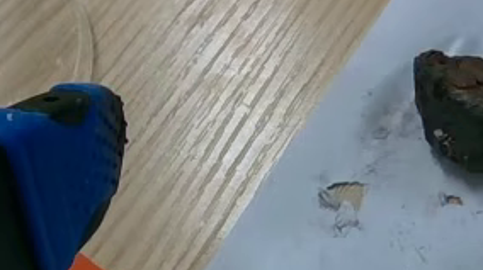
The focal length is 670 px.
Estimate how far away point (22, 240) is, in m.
0.09
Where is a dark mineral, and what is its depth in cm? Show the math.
Position in the image: (461, 107)
Edge pixels: (454, 165), (464, 57)
Apparent span = √((464 - 454)² + (165 - 57)²) = 108 px
Actual span ≈ 2.3 cm
Depth = focal length · actual span / apparent span = 670 · 2.3 / 108 = 14.3 cm
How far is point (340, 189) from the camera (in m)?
0.15
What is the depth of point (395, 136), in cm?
15.5
